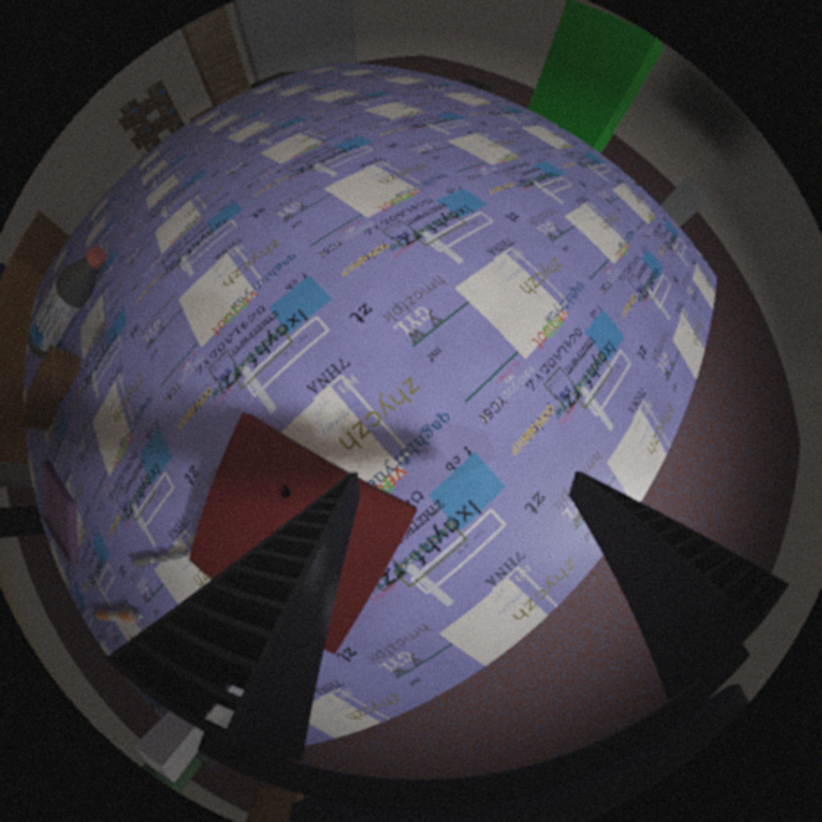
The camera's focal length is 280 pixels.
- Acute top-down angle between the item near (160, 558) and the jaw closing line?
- 22°
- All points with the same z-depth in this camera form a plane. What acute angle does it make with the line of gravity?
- 81°
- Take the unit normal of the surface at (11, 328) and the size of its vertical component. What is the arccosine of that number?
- 90°
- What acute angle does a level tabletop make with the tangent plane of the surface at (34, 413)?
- 89°
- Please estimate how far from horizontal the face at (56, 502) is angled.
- 6°
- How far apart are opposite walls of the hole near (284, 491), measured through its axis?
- 7mm
